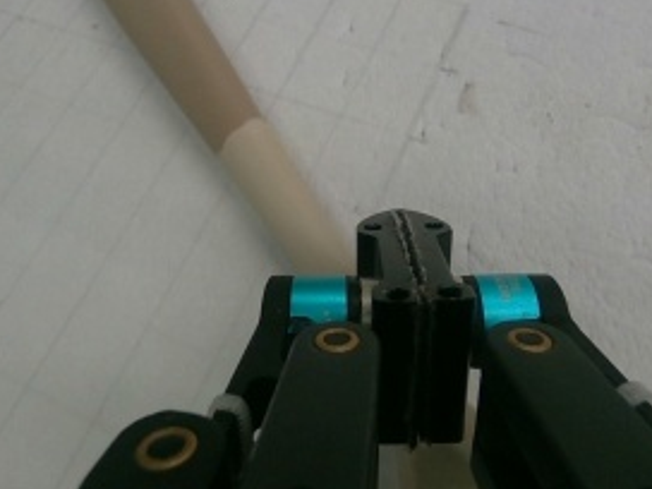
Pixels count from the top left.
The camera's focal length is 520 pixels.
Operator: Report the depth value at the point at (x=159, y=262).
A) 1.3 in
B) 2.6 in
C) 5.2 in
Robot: C
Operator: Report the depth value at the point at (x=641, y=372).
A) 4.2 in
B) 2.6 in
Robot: A
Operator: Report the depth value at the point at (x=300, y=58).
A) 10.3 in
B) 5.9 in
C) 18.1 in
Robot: B
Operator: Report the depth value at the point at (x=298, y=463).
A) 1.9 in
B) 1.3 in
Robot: A
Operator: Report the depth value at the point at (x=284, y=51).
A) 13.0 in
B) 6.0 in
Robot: B
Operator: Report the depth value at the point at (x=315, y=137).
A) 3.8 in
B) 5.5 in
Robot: B
